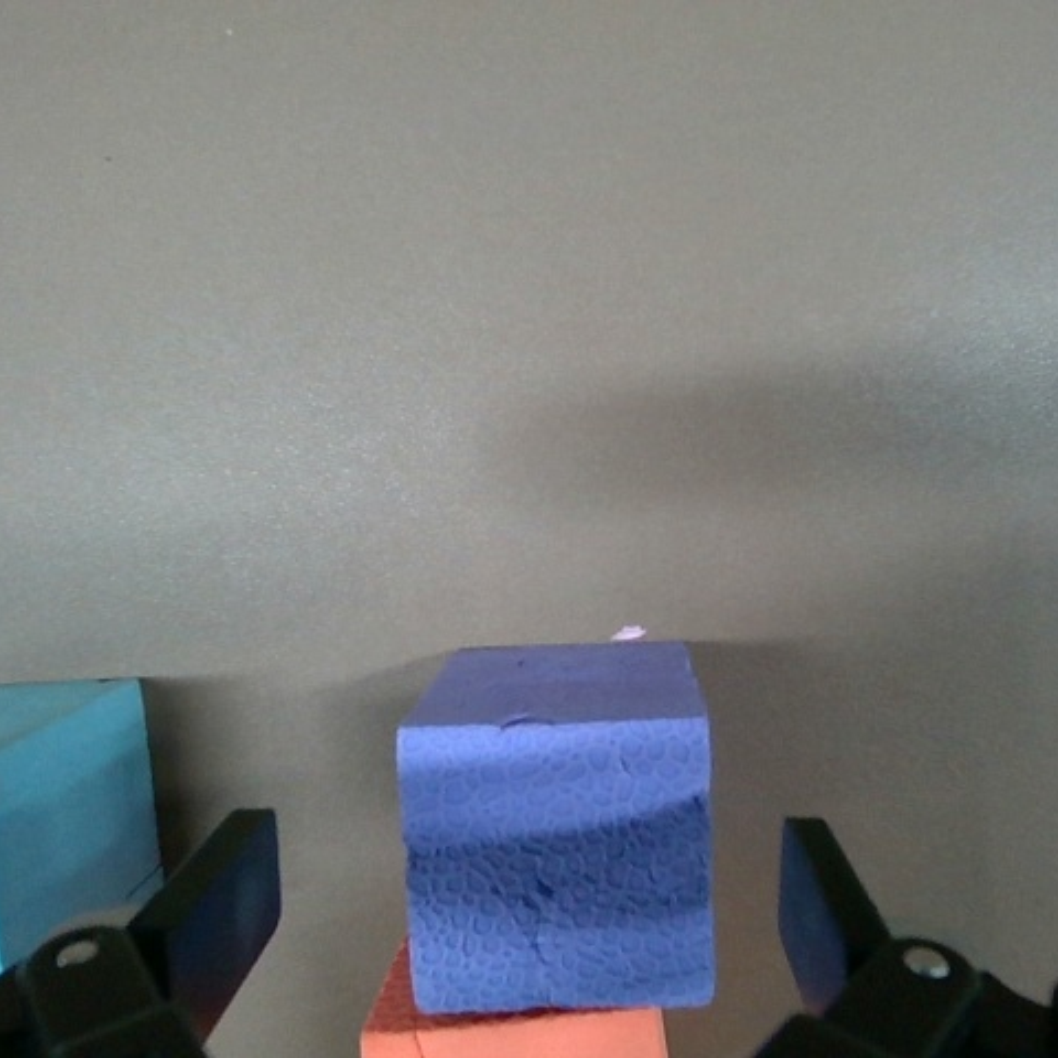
Before the grasp: does the purple block located at 558,849 fit within a 100mm grip aperture?
a. Yes b. No

a.

Depth reading at the purple block located at 558,849?
a. 297mm b. 162mm

b.

